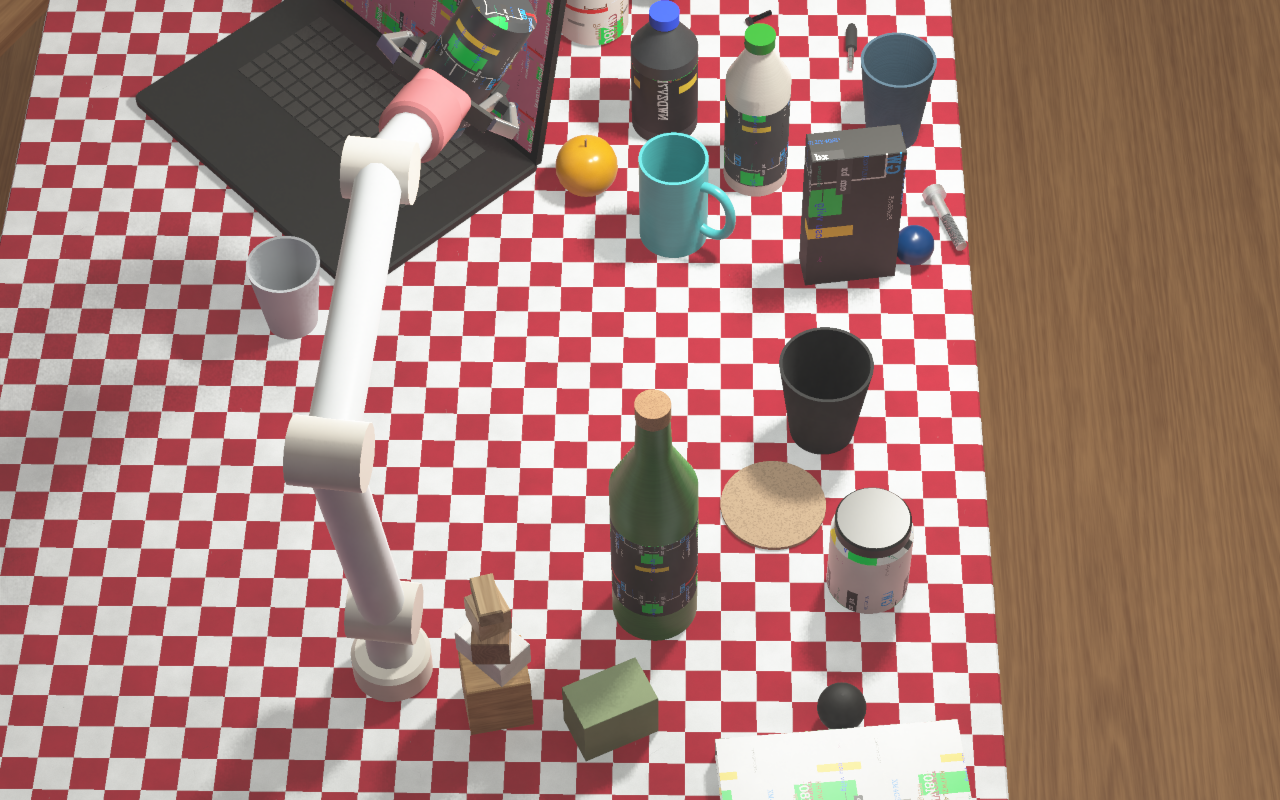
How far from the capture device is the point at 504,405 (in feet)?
8.516

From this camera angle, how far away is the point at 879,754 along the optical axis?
2.336 m

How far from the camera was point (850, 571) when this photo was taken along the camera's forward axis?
2400 millimetres

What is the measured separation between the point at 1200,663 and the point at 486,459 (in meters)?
0.999

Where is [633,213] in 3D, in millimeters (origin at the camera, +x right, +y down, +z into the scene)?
(-6, -186, 2738)

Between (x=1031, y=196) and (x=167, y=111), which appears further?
(x=1031, y=196)

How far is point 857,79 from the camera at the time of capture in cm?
284.5

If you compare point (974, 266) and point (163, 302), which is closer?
point (163, 302)

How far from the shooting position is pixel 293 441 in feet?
6.623

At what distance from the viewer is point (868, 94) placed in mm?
2728

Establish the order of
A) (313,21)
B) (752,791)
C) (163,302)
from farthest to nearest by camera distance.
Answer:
(313,21) → (163,302) → (752,791)

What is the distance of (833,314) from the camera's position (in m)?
2.658

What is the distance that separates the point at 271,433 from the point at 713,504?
423 millimetres

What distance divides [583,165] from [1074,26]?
1.247 meters

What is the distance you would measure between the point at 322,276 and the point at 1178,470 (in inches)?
45.21

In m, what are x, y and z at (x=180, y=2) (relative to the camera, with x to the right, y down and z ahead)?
(-0.490, -0.424, 2.922)

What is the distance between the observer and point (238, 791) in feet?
7.712

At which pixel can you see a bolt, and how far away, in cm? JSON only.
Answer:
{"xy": [937, 200], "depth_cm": 272.2}

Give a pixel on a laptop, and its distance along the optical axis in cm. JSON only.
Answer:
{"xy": [331, 89], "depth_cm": 282.6}
